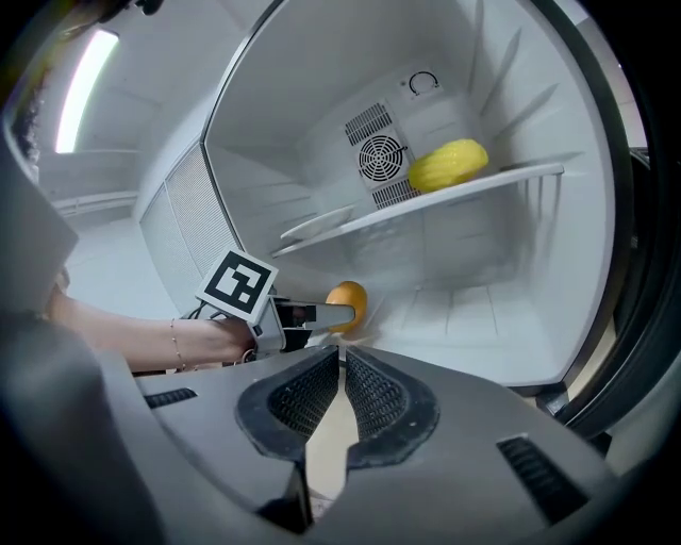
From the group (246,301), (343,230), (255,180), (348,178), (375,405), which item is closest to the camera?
(375,405)

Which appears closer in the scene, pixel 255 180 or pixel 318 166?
pixel 255 180

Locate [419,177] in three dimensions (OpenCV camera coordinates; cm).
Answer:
(9.9, -11.8, 17.8)

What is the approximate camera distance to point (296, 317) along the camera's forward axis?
0.184 m

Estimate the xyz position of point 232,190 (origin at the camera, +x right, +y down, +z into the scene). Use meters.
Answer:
(-0.181, -0.131, 0.219)

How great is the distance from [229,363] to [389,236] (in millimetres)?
336

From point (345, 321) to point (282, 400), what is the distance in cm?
15.7

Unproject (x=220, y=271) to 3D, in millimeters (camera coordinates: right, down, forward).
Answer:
(-123, 3, 140)

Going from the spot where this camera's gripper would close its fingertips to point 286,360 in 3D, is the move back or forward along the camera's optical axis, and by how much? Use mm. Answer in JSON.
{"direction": "back", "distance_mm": 24}

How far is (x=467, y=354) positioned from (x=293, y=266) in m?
0.296

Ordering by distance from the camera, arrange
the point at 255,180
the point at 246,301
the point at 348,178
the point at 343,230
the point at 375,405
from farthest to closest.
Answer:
1. the point at 348,178
2. the point at 255,180
3. the point at 343,230
4. the point at 246,301
5. the point at 375,405

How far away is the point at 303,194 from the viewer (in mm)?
331

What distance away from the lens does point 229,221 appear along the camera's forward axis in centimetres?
22.9

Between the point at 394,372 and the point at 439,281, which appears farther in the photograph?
the point at 439,281

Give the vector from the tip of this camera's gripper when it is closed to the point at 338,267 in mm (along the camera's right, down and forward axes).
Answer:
(-2, -57, 278)

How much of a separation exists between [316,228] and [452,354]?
0.216 metres

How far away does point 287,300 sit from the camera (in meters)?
0.181

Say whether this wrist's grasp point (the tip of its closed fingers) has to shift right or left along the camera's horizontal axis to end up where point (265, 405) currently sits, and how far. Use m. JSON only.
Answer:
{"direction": "left", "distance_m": 0.022}

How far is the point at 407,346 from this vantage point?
193mm

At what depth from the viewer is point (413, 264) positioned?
0.309 meters

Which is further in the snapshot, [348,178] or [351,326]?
[348,178]

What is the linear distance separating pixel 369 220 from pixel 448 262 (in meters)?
0.202

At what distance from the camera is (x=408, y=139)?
0.209 meters

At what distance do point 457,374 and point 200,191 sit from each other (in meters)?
0.698

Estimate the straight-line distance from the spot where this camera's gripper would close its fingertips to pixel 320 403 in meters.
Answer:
0.040

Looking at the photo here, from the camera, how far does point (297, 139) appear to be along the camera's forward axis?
0.913ft

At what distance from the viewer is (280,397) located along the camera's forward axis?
56 mm
